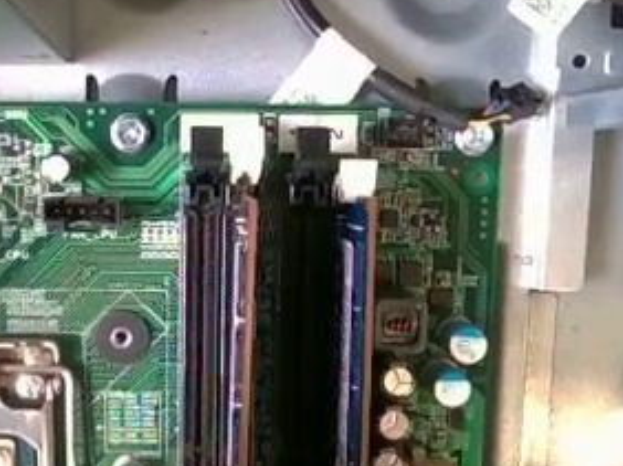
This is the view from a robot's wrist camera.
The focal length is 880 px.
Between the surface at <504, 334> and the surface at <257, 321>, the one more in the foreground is the surface at <257, 321>.
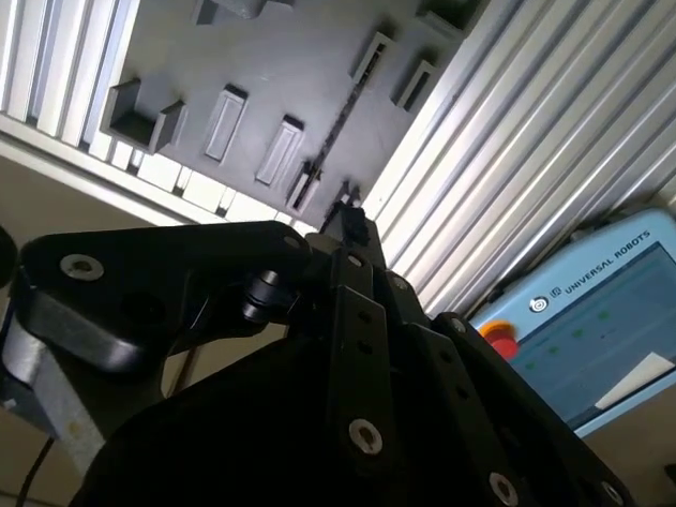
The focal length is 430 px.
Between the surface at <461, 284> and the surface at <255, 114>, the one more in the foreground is the surface at <255, 114>.
